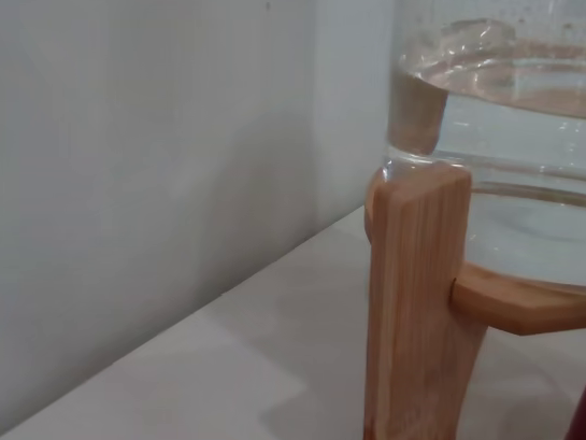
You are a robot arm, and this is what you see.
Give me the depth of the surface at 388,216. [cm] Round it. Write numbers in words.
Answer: twenty-one centimetres
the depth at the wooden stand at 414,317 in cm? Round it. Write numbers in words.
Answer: twenty-three centimetres
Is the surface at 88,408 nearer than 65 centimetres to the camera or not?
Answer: yes
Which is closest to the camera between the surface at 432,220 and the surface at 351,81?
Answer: the surface at 432,220
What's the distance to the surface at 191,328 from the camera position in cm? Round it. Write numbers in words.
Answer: thirty-seven centimetres
